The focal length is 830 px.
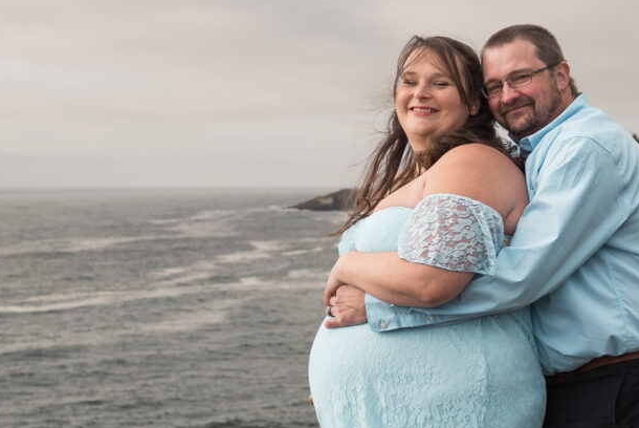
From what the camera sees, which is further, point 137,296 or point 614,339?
point 137,296

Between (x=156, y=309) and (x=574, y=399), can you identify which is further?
(x=156, y=309)

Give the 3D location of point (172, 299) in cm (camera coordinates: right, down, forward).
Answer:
(-939, 547, 5442)

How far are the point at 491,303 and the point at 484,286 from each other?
0.19 ft

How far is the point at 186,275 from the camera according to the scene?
219 ft

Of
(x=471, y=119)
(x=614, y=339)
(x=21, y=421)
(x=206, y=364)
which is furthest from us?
(x=206, y=364)

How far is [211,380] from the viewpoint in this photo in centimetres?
3205

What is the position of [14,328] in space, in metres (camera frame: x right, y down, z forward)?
(-16.39, 6.17, 46.33)

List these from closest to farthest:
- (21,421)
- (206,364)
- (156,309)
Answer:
(21,421), (206,364), (156,309)

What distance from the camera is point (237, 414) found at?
26.8 metres

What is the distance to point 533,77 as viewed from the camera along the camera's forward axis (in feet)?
9.91

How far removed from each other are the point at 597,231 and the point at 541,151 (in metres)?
0.37

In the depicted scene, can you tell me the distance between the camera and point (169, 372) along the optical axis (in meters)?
33.6

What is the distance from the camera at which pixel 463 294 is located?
2646 mm

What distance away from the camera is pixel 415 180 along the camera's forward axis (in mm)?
2999

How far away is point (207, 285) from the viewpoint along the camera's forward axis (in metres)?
59.1

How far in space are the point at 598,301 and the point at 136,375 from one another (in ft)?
107

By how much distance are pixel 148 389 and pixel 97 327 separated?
52.0 ft

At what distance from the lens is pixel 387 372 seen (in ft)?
9.08

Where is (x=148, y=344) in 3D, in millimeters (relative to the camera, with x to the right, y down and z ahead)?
(-8021, 6138, 40033)

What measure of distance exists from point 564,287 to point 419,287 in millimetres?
531

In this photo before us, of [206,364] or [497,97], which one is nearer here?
[497,97]

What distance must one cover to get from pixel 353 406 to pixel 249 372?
100ft
